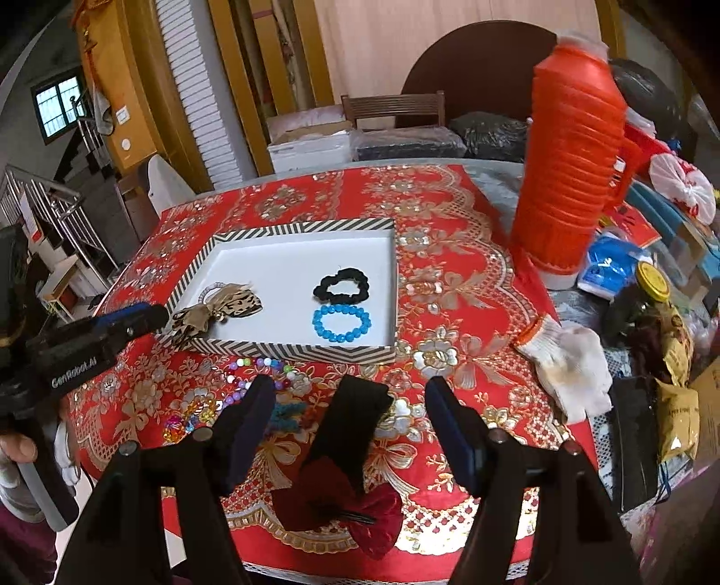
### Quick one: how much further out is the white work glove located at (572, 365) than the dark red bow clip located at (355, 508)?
0.036 m

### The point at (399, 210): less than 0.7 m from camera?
yep

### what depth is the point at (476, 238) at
0.395 m

